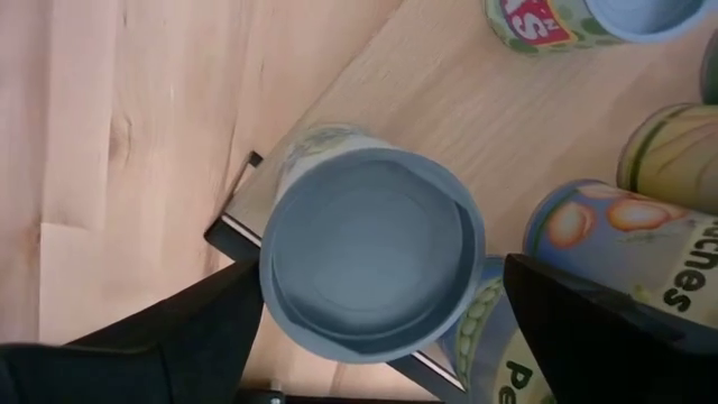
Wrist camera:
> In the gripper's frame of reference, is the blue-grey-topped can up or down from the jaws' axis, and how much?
Up by 0.2 in.
